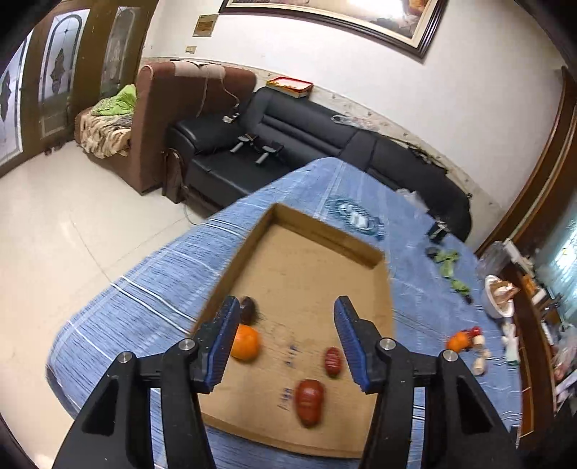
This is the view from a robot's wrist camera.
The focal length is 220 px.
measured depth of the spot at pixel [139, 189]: 51.3 inches
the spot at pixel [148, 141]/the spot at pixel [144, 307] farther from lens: The spot at pixel [148, 141]
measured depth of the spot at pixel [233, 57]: 58.0 inches
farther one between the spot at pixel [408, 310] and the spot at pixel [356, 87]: The spot at pixel [356, 87]
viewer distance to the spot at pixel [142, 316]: 6.9 inches
